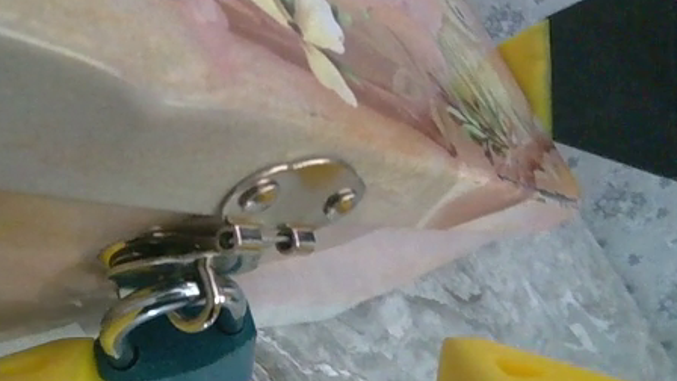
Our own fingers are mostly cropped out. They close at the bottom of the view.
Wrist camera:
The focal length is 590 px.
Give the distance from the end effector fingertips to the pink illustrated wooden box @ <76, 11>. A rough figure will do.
It measures 3 inches.
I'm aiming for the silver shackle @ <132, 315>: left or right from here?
My answer: left.
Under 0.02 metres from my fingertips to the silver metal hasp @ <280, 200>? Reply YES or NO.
NO.
